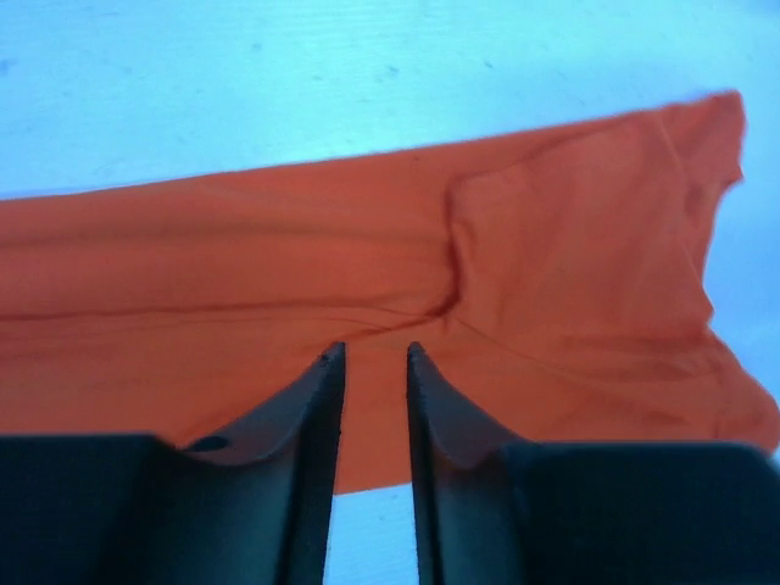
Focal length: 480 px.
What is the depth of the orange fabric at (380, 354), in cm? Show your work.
Physical size ≈ 19.9 cm
Opposite edges: (358, 158), (396, 483)
Size in the image = √((396 − 358)² + (483 − 158)²) = 327 px
Depth = focal length × physical size / size in the image = 480 × 19.9 / 327 = 29.2 cm
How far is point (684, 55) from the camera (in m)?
0.320
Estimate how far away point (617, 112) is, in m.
0.312
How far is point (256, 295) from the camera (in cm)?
26.5
